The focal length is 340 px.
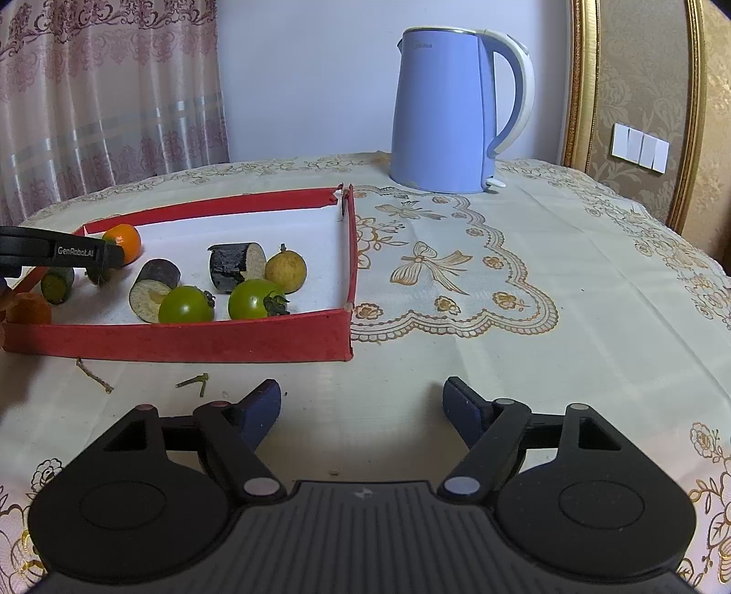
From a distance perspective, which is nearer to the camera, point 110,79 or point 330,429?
point 330,429

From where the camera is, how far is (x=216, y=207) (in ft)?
1.016

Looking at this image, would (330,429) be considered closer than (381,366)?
Yes

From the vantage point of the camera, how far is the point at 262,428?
0.108 meters

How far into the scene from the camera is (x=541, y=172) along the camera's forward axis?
0.565 m

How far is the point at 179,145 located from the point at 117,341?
48.18 inches

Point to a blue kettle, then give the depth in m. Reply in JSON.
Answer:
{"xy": [452, 109], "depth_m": 0.369}

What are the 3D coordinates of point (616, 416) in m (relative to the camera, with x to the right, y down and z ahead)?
(0.138, 0.061, 0.141)

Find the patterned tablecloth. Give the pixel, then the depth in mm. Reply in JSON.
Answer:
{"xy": [503, 366], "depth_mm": 178}

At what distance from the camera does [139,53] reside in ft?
2.357

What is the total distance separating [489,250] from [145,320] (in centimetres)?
28.2

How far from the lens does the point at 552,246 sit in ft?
0.985

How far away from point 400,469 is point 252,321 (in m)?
0.096

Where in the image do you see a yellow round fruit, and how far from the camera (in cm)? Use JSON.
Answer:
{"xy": [285, 273], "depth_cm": 21.9}

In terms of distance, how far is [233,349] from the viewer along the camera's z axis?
0.170 metres

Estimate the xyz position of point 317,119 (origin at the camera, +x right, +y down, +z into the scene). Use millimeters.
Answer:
(-154, -636, 1046)

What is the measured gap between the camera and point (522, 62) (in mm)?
296

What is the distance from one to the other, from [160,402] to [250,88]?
127.5cm

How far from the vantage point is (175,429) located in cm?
7.8

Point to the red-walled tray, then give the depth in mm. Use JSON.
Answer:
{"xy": [182, 340], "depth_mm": 163}

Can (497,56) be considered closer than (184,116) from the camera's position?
Yes
